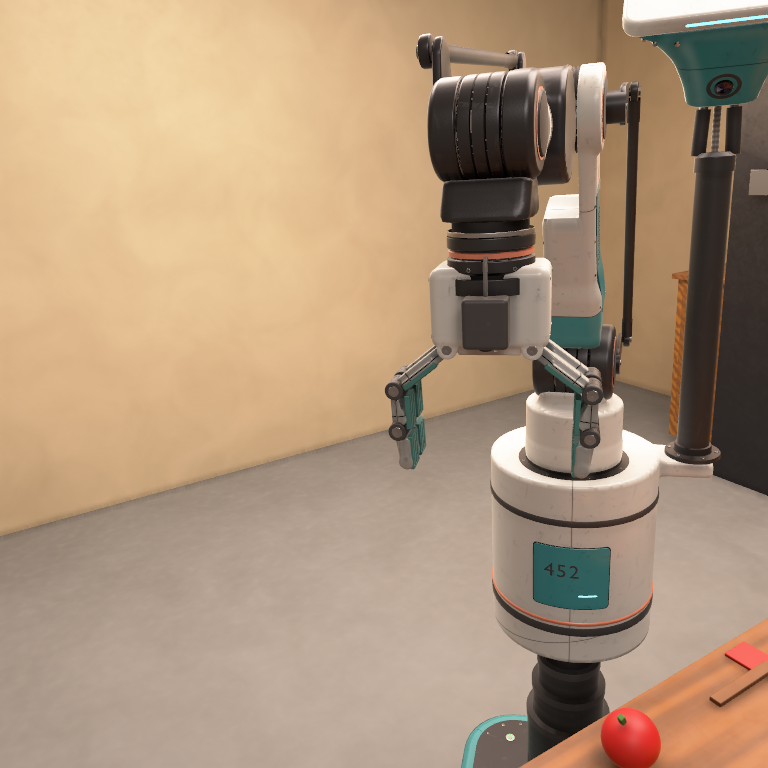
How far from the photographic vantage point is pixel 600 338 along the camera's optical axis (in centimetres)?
108.4

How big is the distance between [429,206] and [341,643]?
8.243ft

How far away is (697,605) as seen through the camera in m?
2.401

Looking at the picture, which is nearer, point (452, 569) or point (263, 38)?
point (452, 569)

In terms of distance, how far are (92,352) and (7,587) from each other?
1064mm

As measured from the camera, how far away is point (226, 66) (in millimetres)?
3222

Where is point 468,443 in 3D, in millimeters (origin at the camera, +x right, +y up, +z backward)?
(472, -332, -3887)

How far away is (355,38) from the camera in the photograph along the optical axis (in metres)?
3.504

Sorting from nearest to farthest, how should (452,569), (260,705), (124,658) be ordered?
(260,705) → (124,658) → (452,569)

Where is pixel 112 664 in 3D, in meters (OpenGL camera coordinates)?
(-0.898, -0.928, -2.302)

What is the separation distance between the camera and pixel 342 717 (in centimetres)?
201.7

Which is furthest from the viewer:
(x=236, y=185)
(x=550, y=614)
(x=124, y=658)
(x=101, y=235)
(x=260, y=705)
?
(x=236, y=185)

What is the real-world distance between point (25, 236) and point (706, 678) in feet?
9.814

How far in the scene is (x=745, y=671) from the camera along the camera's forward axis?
40.12 inches

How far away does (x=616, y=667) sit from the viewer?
2.140 meters

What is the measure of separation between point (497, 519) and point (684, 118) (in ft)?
11.568

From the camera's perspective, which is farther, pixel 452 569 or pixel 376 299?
pixel 376 299

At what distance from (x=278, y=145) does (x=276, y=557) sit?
6.479ft

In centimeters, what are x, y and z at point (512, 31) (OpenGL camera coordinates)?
(73.2, 200.7, -396.1)

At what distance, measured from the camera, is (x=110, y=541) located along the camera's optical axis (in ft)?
10.132

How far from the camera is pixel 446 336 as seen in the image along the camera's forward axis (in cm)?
51.0

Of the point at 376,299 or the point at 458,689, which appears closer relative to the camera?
the point at 458,689

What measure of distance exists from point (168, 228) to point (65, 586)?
1.631 m
